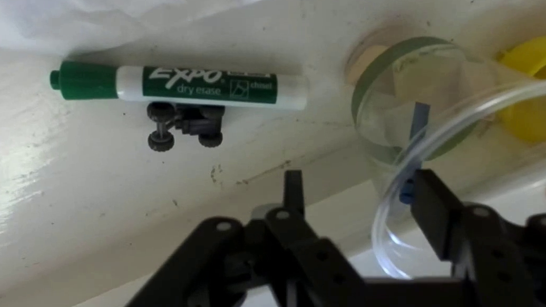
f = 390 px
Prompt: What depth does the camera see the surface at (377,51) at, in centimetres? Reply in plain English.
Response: Depth: 19.8 centimetres.

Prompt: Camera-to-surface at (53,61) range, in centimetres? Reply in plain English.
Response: Estimated at 18.7 centimetres.

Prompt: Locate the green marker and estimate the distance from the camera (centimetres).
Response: (209,86), 18.9 centimetres

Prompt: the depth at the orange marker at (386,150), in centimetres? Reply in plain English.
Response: This image doesn't seem to have an orange marker in it.

